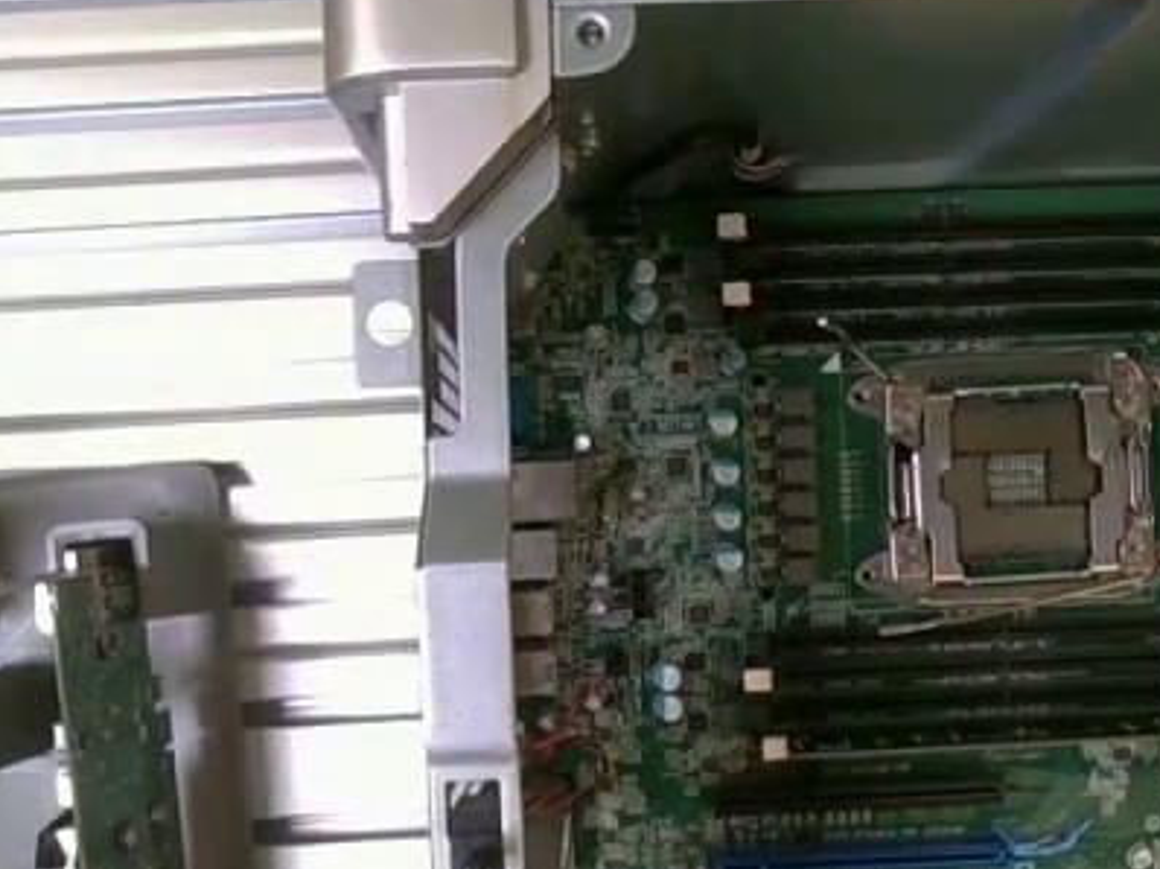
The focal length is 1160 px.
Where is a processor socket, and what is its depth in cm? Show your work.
Position in the image: (1018, 459)
Edge pixels: (887, 483), (1149, 475)
Size in pixels = sqrt((1149 - 887)^2 + (483 - 475)^2) = 262 px
Real size: about 8.1 cm
Distance = focal length * real size / size in pixels = 1160 * 8.1 / 262 = 35.9 cm
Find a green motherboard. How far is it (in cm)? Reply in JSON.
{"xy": [986, 613], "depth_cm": 35.6}
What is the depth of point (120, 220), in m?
0.375
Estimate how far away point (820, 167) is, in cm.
34.0
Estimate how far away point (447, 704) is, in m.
0.208
